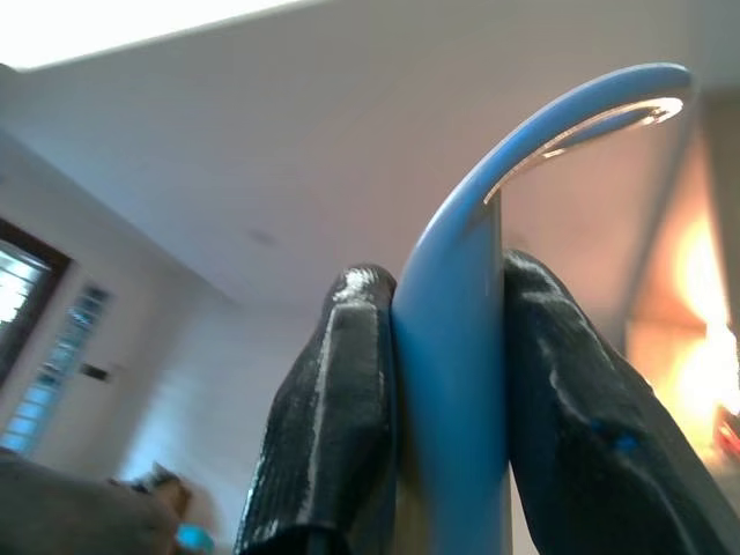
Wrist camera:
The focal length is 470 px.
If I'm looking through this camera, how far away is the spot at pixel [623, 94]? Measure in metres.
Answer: 0.070 meters.
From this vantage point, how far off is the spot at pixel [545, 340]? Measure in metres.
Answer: 0.066 meters.
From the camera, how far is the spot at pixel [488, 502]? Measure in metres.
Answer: 0.073 meters.
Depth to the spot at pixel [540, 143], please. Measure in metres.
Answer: 0.073 meters.
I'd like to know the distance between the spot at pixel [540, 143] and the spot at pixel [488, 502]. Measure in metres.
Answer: 0.057 meters.
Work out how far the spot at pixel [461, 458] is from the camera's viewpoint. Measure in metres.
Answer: 0.072 meters.
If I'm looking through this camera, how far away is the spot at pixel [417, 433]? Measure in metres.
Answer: 0.073 meters.
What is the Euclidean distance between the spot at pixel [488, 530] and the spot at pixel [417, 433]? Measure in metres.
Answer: 0.020 meters.
